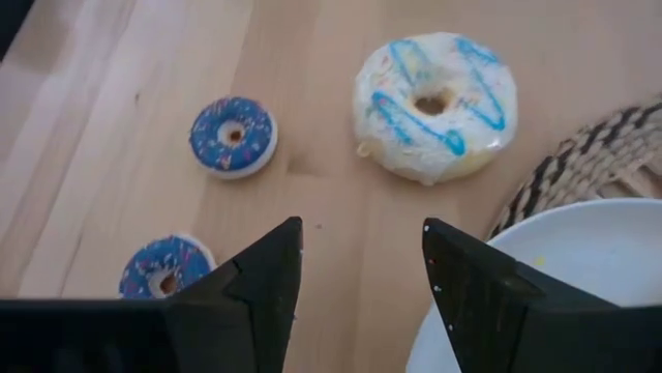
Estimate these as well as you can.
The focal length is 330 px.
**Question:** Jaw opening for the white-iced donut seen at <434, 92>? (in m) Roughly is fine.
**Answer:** 0.08

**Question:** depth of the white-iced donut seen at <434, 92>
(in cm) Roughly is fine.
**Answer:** 17

